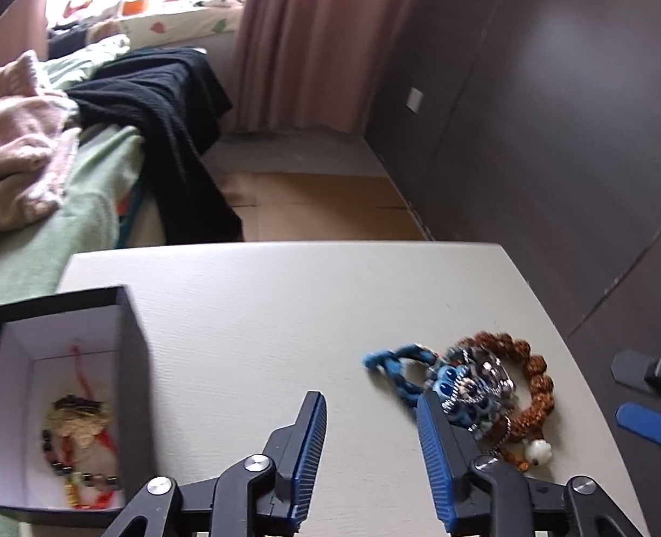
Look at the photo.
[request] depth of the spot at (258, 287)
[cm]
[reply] About 24.0 centimeters
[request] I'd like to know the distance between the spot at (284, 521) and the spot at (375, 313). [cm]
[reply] About 18.8 centimeters
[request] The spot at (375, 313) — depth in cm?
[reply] About 24.0 centimeters
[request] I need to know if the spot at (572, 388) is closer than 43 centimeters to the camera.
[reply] Yes
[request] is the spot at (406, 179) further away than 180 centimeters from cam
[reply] No
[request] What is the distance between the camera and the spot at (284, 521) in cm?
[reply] About 5.9 centimeters
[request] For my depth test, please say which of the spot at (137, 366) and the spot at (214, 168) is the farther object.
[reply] The spot at (214, 168)
